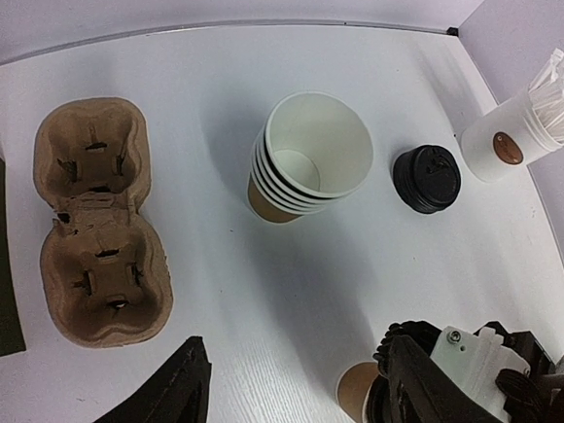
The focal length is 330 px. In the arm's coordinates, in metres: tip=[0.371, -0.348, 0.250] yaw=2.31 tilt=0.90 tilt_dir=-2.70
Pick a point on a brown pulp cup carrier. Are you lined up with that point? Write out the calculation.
Brown pulp cup carrier: pixel (97, 219)
Going straight down, the gripper lands at: (216, 326)
Error right in the picture ≈ -0.110 m
Error up in the picture ≈ 0.073 m
Picture right, in the arm's axes = (cos(yaw), sin(yaw)) = (cos(2.31), sin(2.31)) = (-0.674, 0.739)
Picture up, in the arm's axes = (-sin(yaw), cos(yaw)) = (-0.739, -0.674)
Move = error right × picture right + error up × picture up = -0.110 × (-0.674, 0.739) + 0.073 × (-0.739, -0.674) = (0.020, -0.130) m
New position = tip + move = (0.371, -0.348) + (0.020, -0.130) = (0.391, -0.478) m
Distance to move = √(0.020² + (-0.130)²) = 0.132 m
Lined up (within 0.02 m)? 0.132 ≥ 0.02, so no
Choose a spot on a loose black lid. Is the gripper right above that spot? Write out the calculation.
Loose black lid: pixel (429, 177)
Going straight down, the gripper lands at: (216, 326)
Error right in the picture ≈ 0.244 m
Error up in the picture ≈ 0.178 m
Picture right, in the arm's axes = (cos(yaw), sin(yaw)) = (cos(2.31), sin(2.31)) = (-0.674, 0.739)
Picture up, in the arm's axes = (-sin(yaw), cos(yaw)) = (-0.739, -0.674)
Move = error right × picture right + error up × picture up = 0.244 × (-0.674, 0.739) + 0.178 × (-0.739, -0.674) = (-0.296, 0.060) m
New position = tip + move = (0.371, -0.348) + (-0.296, 0.060) = (0.075, -0.288) m
Distance to move = √((-0.296)² + 0.060²) = 0.302 m
Lined up (within 0.02 m)? 0.302 ≥ 0.02, so no
